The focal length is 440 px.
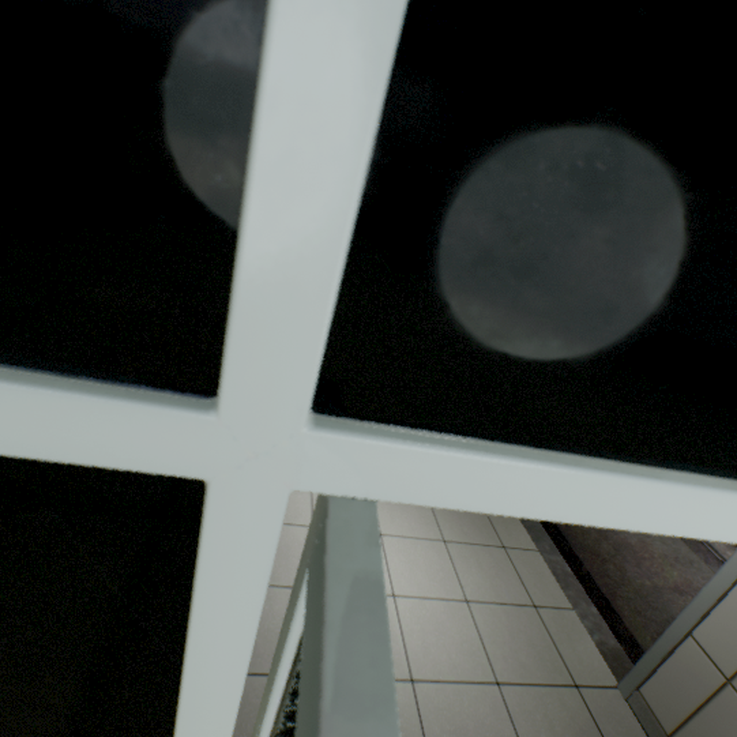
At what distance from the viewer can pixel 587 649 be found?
2.72 meters

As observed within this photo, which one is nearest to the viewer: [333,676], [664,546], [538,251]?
[333,676]

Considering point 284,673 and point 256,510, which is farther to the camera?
point 284,673

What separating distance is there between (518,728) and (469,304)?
269 centimetres

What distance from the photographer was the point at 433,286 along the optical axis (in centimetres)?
35

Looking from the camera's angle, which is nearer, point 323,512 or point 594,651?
point 323,512

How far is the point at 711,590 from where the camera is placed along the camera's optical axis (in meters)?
2.17

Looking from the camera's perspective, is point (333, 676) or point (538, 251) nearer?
point (333, 676)

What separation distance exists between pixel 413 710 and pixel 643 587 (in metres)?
2.28

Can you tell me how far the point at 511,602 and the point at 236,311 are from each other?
321 centimetres

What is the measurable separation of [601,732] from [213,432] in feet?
9.83

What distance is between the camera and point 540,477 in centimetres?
42

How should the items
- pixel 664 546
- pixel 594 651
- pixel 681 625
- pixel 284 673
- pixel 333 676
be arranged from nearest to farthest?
1. pixel 333 676
2. pixel 284 673
3. pixel 681 625
4. pixel 594 651
5. pixel 664 546

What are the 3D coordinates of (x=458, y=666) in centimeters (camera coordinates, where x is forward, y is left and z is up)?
(237, -49, -166)

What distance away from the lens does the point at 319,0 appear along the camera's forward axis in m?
0.24

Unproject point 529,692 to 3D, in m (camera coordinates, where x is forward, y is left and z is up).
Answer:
(2.35, -0.87, -1.78)

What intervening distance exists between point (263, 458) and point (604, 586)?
12.4ft

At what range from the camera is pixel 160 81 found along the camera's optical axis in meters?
0.27

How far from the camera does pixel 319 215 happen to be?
292mm

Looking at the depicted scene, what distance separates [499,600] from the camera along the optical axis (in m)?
2.88

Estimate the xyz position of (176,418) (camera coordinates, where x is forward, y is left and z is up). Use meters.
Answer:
(0.34, 0.15, -0.04)

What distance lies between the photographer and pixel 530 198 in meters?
0.34

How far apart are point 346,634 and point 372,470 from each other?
0.14 meters
